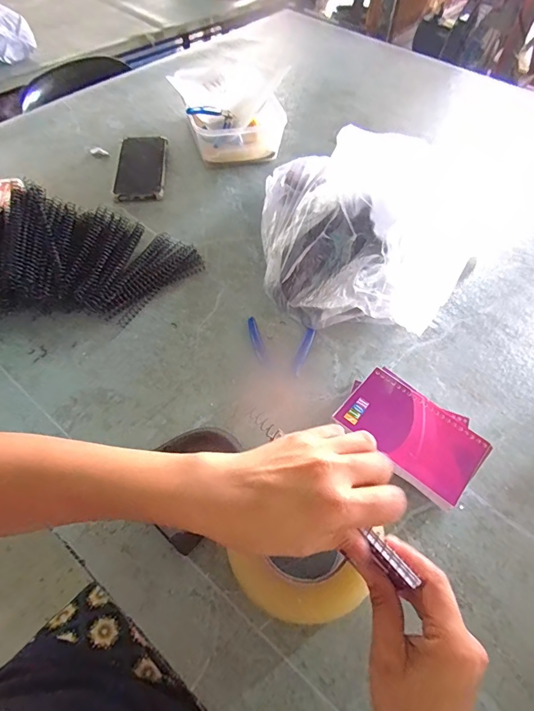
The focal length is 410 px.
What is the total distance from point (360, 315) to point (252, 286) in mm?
151

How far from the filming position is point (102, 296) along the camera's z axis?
519 mm

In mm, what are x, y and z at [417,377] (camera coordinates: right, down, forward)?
(179, 26, 485)

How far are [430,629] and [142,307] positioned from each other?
1.484 ft

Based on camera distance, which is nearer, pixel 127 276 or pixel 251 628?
pixel 251 628

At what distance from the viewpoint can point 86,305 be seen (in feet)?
1.69

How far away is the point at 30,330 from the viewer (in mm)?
507

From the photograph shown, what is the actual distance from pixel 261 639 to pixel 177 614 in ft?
0.24

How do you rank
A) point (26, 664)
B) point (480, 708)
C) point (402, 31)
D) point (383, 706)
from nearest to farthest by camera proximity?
point (383, 706)
point (480, 708)
point (26, 664)
point (402, 31)

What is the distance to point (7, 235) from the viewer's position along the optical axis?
485mm

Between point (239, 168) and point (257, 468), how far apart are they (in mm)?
627

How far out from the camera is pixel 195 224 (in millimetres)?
636

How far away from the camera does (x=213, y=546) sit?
1.233 feet

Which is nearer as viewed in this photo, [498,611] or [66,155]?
[498,611]

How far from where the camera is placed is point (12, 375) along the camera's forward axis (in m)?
0.48

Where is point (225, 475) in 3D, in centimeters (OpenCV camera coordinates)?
(-2.4, 7.1, 24.1)

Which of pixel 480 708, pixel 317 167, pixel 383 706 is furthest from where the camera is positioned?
pixel 317 167

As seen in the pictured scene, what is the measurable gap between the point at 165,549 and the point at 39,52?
1.67 m

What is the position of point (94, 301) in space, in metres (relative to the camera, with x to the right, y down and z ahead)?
(-0.218, -0.069, 0.516)

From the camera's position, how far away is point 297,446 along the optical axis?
25.2 centimetres

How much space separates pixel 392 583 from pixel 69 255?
510 mm

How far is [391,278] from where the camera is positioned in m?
0.44

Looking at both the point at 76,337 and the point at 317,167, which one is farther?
the point at 317,167
